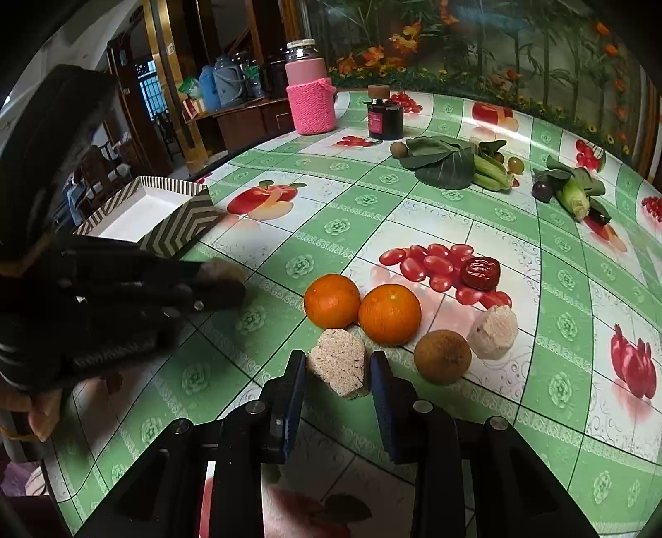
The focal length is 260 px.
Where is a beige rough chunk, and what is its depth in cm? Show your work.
Pixel: (336, 359)
Edge pixels: (315, 346), (364, 376)
Apparent size = sqrt((364 - 315)^2 + (376 - 346)^2) = 57 px
True size ≈ 2.7 cm
Distance = focal length * true size / apparent size = 260 * 2.7 / 57 = 12.3 cm
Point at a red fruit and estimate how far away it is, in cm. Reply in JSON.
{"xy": [392, 256], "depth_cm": 17.6}
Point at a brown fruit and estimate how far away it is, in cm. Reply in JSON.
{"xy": [442, 355], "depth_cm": 10.4}
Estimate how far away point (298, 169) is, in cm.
29.3
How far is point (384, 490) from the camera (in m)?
0.088
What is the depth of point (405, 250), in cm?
17.7
